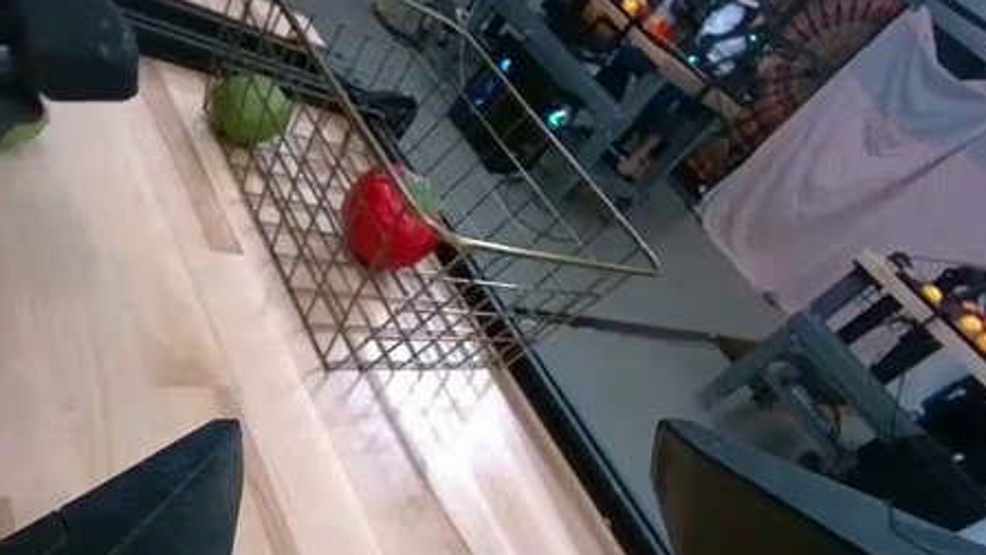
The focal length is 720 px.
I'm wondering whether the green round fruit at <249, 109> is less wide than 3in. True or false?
true

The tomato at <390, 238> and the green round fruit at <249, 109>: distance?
The distance is about 5.4in.

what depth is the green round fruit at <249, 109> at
Maybe 19.3in.

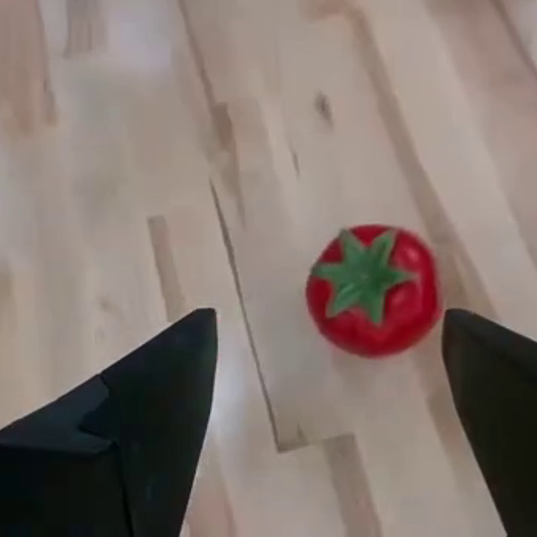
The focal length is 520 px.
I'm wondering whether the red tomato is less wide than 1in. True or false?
false

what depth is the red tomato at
Maybe 9.6in.

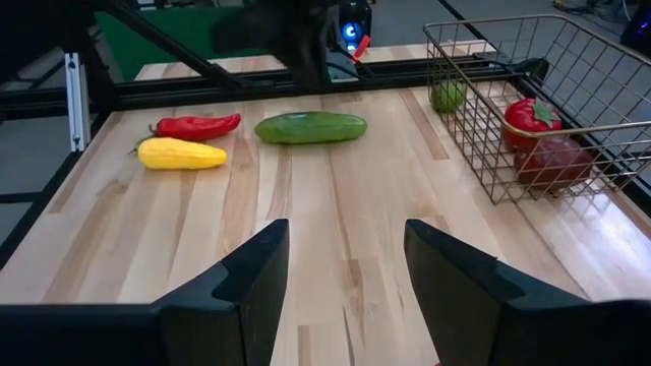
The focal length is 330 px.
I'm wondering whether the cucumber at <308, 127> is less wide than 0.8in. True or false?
false

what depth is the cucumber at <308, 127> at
Maybe 18.6in.

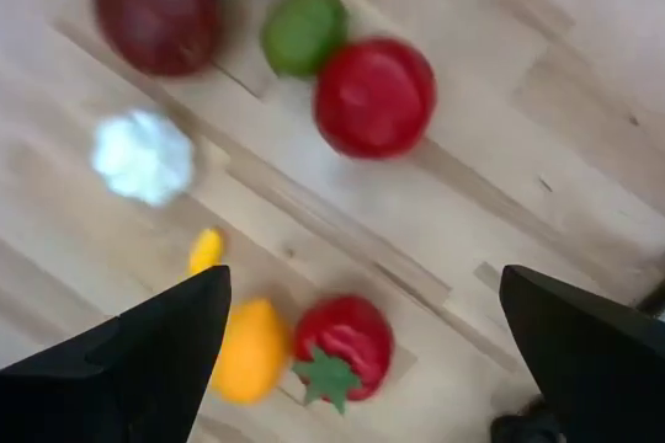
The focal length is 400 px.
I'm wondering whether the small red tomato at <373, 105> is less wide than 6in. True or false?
true

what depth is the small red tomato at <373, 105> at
Maybe 8.0in.

